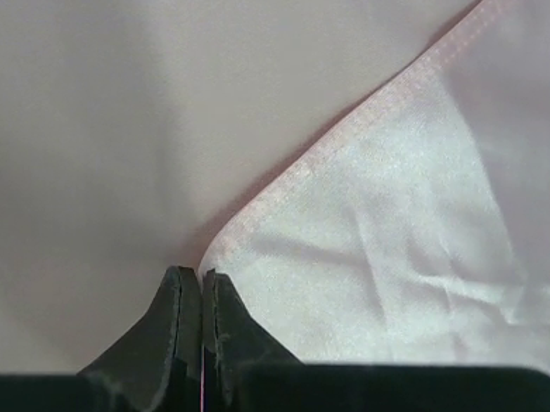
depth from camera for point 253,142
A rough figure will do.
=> 6 inches.
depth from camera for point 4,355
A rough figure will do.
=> 6 inches.
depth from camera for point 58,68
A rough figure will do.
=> 5 inches.
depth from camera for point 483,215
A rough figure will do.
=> 7 inches.
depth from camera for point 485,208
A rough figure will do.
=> 7 inches.
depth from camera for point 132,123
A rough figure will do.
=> 6 inches.
